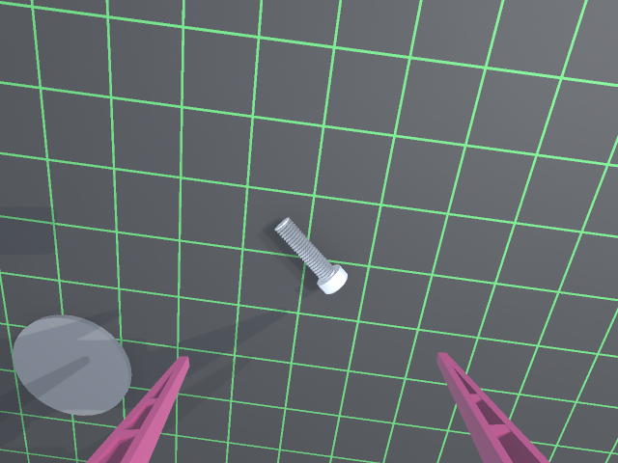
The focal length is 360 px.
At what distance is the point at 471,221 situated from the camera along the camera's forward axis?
0.22 meters

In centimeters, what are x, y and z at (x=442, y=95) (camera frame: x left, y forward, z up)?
(-7.5, 19.9, 7.6)

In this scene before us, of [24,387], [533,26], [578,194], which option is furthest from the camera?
[24,387]

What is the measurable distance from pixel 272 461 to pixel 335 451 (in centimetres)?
5.2

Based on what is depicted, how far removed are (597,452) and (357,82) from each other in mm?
324

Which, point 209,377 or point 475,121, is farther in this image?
point 209,377

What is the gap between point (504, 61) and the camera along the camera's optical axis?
193 mm

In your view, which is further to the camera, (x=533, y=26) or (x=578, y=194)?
(x=578, y=194)

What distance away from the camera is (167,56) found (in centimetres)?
19.9

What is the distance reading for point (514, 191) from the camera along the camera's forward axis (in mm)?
214

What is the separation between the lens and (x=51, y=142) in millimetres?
217

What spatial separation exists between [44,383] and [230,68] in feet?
0.87

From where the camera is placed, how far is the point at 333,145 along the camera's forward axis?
210 millimetres

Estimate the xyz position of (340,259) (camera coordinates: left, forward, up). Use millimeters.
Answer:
(-20, 232, -19)

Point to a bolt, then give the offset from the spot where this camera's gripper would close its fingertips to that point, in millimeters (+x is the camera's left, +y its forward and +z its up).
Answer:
(313, 258), offset (-1, 72, 36)

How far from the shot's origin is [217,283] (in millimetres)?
241

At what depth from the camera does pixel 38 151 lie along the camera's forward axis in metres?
0.22

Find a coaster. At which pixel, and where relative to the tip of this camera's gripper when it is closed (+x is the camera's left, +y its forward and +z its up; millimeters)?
[71,365], offset (176, 116, -46)
